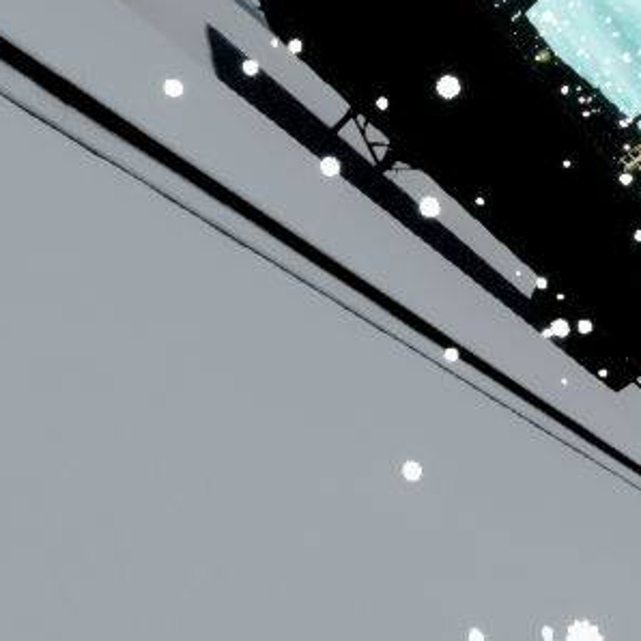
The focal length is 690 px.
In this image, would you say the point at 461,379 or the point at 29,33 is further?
the point at 461,379

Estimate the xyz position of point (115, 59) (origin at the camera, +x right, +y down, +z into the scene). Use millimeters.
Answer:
(-2099, -2689, 6761)

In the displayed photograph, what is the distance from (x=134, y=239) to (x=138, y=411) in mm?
1663

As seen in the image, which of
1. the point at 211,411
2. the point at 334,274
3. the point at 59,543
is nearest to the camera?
the point at 59,543

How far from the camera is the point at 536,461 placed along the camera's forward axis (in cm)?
999

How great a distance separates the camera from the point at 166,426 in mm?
4559

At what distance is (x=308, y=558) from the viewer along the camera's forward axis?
488cm

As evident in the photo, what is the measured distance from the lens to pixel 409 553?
5.89 meters

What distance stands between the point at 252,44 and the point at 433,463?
410 inches

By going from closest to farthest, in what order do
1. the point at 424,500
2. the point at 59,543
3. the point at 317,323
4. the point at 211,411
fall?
1. the point at 59,543
2. the point at 211,411
3. the point at 424,500
4. the point at 317,323

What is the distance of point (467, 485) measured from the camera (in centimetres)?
764

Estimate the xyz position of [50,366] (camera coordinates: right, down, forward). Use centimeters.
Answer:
(-152, 22, 410)

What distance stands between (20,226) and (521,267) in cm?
1944

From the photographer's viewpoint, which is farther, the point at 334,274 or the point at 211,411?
the point at 334,274

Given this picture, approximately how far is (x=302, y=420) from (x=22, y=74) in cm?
370

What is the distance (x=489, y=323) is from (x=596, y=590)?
4545 millimetres

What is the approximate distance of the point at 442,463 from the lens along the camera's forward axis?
24.5ft

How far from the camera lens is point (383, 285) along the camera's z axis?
872cm

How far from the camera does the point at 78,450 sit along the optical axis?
3937 mm

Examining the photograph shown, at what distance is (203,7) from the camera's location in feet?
42.5

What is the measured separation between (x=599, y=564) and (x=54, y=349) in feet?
25.2

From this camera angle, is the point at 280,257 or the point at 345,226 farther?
the point at 345,226

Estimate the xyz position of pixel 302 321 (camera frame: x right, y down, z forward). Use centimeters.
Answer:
(-17, -5, 700)
